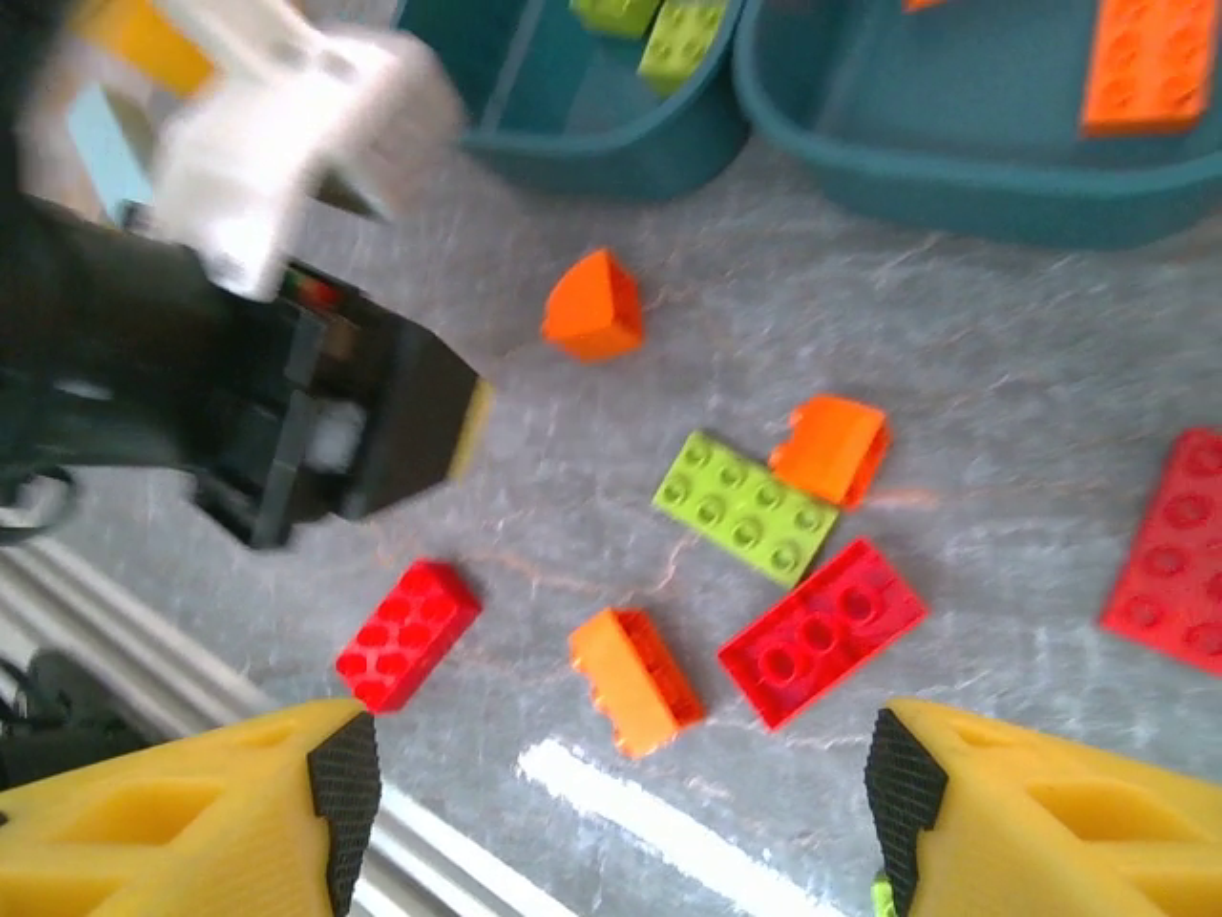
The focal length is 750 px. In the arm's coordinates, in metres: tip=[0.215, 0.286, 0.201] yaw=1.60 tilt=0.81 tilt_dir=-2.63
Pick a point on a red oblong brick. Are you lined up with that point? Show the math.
Red oblong brick: at (821, 631)
Spot straight below the gripper: (849, 675)
Error right in the picture ≈ -0.009 m
Error up in the picture ≈ 0.014 m
Picture right, in the arm's axes = (cos(yaw), sin(yaw)) = (cos(1.60), sin(1.60)) = (-0.029, 1.000)
Picture up, in the arm's axes = (-sin(yaw), cos(yaw)) = (-1.000, -0.029)
Move = error right × picture right + error up × picture up = -0.009 × (-0.029, 1.000) + 0.014 × (-1.000, -0.029) = (-0.014, -0.009) m
Target = tip + move = (0.215, 0.286) + (-0.014, -0.009) = (0.201, 0.277) m
Length of the move = √((-0.014)² + (-0.009)²) = 0.017 m
Lined up (within 0.02 m)? 0.017 < 0.02, so yes
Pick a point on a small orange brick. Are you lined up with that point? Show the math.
Small orange brick: at (634, 681)
Spot straight below the gripper: (849, 675)
Error right in the picture ≈ -0.070 m
Error up in the picture ≈ -0.002 m
Picture right, in the arm's axes = (cos(yaw), sin(yaw)) = (cos(1.60), sin(1.60)) = (-0.029, 1.000)
Picture up, in the arm's axes = (-sin(yaw), cos(yaw)) = (-1.000, -0.029)
Move = error right × picture right + error up × picture up = -0.070 × (-0.029, 1.000) + (-0.002) × (-1.000, -0.029) = (0.004, -0.070) m
Target = tip + move = (0.215, 0.286) + (0.004, -0.070) = (0.219, 0.216) m
Length of the move = √(0.004² + (-0.070)²) = 0.070 m
Lined up (within 0.02 m)? 0.070 ≥ 0.02, so no
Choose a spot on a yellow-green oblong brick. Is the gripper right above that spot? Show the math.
Yellow-green oblong brick: at (747, 509)
Spot straight below the gripper: (849, 675)
Error right in the picture ≈ -0.034 m
Error up in the picture ≈ 0.058 m
Picture right, in the arm's axes = (cos(yaw), sin(yaw)) = (cos(1.60), sin(1.60)) = (-0.029, 1.000)
Picture up, in the arm's axes = (-sin(yaw), cos(yaw)) = (-1.000, -0.029)
Move = error right × picture right + error up × picture up = -0.034 × (-0.029, 1.000) + 0.058 × (-1.000, -0.029) = (-0.057, -0.036) m
Target = tip + move = (0.215, 0.286) + (-0.057, -0.036) = (0.158, 0.250) m
Length of the move = √((-0.057)² + (-0.036)²) = 0.067 m
Lined up (within 0.02 m)? 0.067 ≥ 0.02, so no
